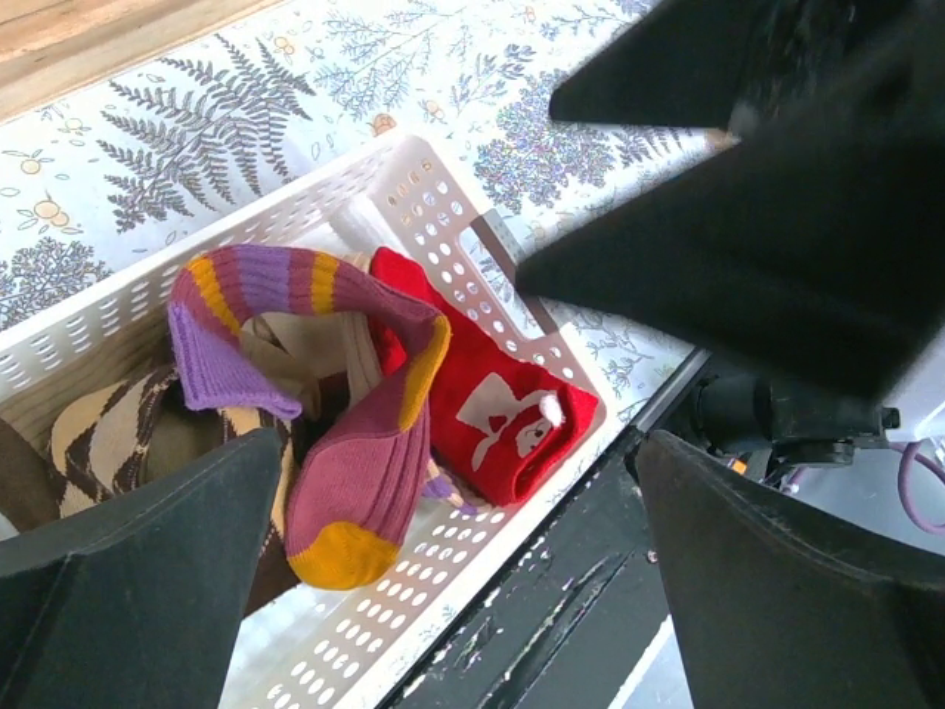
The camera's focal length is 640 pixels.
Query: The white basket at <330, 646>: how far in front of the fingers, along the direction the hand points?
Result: Along where the gripper points, the separation between its tips and the white basket at <330, 646> is 16 mm.
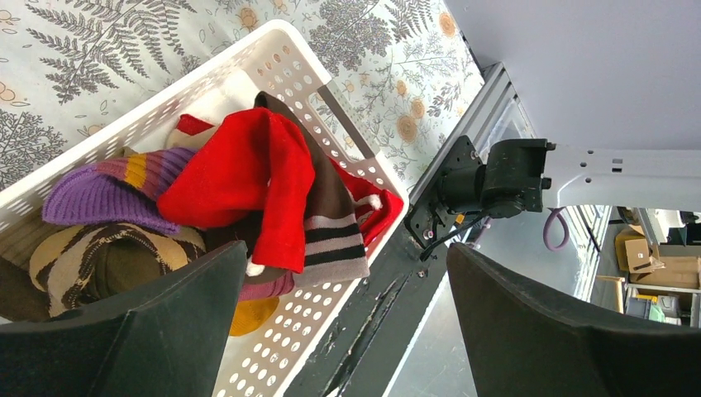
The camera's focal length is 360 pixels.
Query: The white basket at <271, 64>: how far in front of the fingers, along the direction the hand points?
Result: Along where the gripper points, the separation between its tips and the white basket at <271, 64> is 219 mm.
